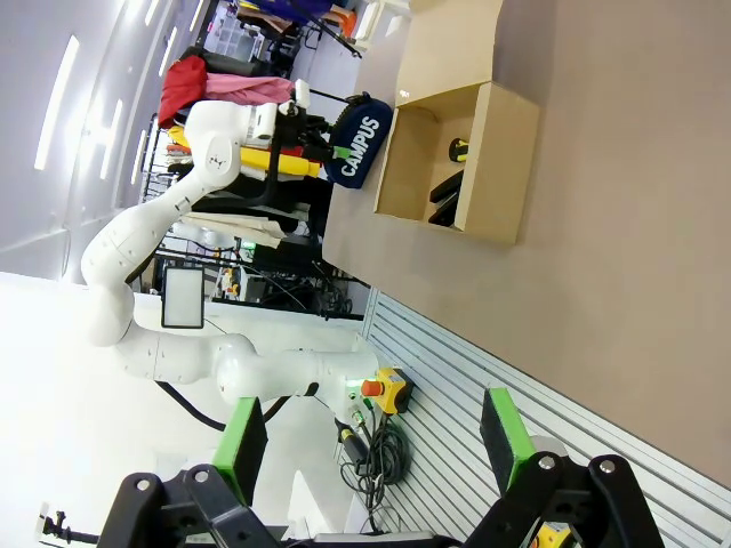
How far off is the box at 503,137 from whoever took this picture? Estimated at 17.5 in.
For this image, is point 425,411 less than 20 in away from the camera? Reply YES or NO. NO
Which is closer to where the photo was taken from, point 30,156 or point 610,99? That's point 610,99.
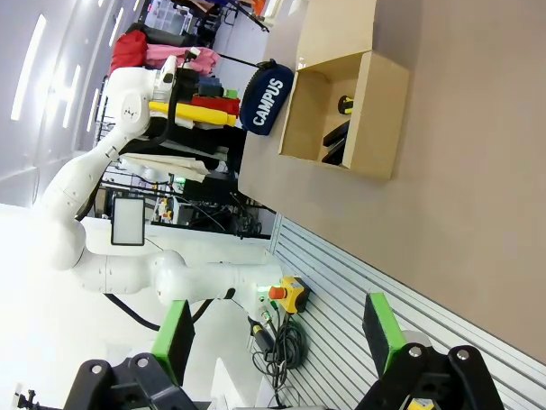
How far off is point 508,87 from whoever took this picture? Estimated at 12.0 in.
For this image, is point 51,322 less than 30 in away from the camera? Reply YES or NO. NO
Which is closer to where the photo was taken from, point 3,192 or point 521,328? That's point 521,328.
